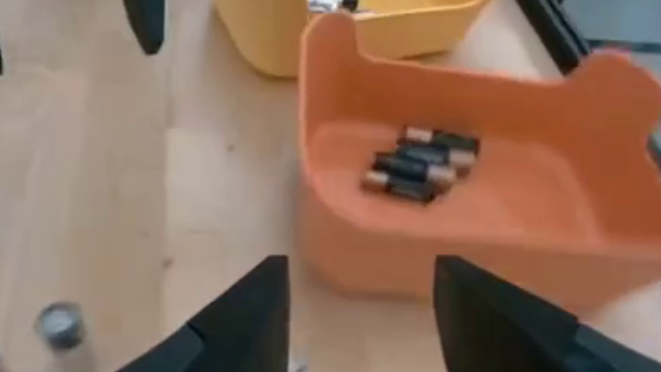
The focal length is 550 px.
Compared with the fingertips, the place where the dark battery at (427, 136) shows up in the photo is higher.
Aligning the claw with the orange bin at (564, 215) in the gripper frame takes 0.139 m to the right and 0.076 m down.
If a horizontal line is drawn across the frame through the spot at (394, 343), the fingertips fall above it.
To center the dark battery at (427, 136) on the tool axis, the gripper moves 0.057 m to the right and 0.033 m down.
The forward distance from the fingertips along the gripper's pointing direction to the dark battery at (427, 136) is 0.222 m.
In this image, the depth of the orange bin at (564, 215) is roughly 0.325 m.
